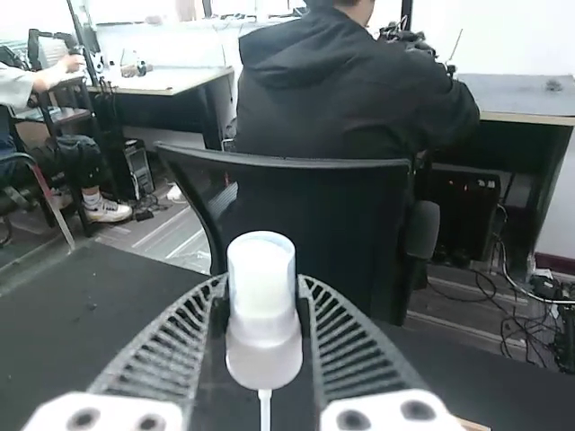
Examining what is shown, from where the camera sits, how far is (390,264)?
2.588 ft

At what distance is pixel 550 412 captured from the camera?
42.9 cm

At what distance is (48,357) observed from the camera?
54.9 cm

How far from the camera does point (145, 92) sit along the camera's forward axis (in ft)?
6.772

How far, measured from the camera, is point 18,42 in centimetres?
231.8

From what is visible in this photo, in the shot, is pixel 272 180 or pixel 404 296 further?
pixel 404 296

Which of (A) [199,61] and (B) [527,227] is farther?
(A) [199,61]

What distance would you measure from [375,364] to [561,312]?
5.298ft

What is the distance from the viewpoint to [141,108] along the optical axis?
2401 millimetres

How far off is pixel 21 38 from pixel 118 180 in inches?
40.01

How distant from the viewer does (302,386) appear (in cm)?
47.8

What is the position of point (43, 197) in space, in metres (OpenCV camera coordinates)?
(-1.201, -0.067, 2.055)

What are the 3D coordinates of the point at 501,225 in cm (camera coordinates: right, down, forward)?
(92.0, 6.5, 172.5)

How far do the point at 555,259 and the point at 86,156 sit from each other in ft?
7.321

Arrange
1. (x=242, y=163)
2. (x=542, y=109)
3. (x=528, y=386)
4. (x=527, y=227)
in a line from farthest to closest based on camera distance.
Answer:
1. (x=527, y=227)
2. (x=542, y=109)
3. (x=242, y=163)
4. (x=528, y=386)

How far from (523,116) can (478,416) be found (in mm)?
1118

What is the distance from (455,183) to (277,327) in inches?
63.88

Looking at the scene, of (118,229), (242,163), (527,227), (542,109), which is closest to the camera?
(242,163)

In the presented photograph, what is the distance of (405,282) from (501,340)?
2.193ft

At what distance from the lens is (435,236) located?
0.916 meters

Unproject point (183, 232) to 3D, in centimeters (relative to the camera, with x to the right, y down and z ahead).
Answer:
(-53.7, 11.7, 220.1)

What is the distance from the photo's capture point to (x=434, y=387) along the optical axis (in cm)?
46.6

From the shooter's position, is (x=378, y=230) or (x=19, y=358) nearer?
(x=19, y=358)
